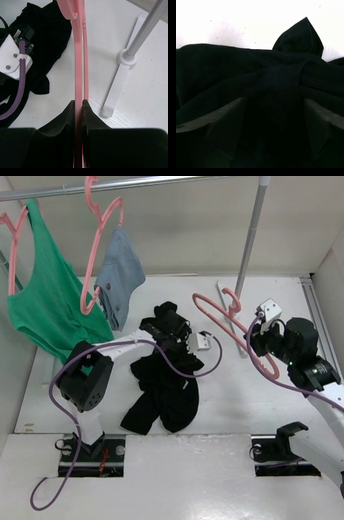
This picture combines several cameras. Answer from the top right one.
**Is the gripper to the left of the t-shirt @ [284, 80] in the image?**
Yes.

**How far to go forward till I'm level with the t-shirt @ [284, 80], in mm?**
12 millimetres along the approach axis.

